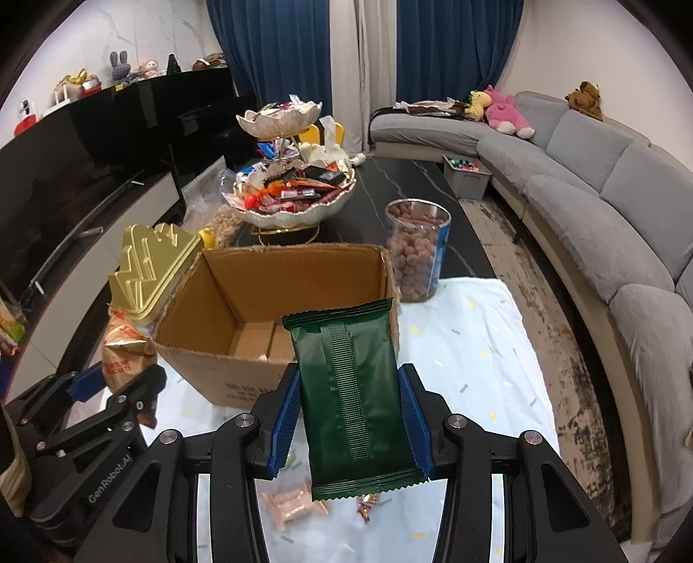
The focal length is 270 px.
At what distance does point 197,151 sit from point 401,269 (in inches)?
74.36

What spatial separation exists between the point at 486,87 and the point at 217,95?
2534 mm

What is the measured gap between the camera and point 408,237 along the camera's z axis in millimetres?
355

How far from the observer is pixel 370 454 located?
99 millimetres

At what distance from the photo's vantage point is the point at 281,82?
1796mm

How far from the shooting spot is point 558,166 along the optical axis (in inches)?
43.67

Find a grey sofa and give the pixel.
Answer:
(607, 225)

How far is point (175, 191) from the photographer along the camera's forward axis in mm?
1370

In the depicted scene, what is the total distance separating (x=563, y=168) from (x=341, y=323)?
6.104 ft

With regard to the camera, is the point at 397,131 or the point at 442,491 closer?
the point at 442,491

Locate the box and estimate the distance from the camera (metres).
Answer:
(277,282), 0.333 metres

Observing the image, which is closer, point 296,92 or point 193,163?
point 193,163

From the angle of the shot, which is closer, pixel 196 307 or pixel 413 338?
pixel 196 307

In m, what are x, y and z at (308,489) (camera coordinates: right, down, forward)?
(-0.044, 0.202, 0.228)

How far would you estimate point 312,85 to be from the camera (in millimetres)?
1827

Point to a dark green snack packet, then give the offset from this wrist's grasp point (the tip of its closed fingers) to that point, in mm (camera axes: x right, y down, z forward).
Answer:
(351, 389), offset (-1, 3, -19)

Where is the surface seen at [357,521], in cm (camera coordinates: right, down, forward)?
(0.8, 24.4, 21.7)

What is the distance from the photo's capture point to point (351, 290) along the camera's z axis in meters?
0.338

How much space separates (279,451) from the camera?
68 millimetres

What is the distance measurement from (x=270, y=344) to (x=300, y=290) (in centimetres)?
9.9
